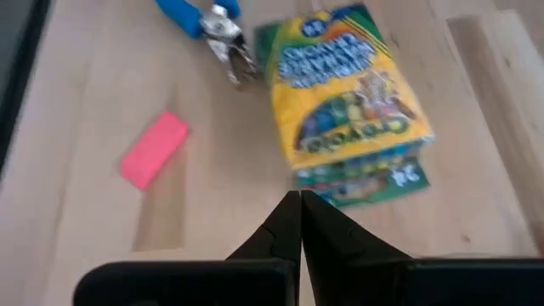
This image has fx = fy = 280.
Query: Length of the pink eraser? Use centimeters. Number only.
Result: 4.9
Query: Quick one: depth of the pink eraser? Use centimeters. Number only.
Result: 17.4
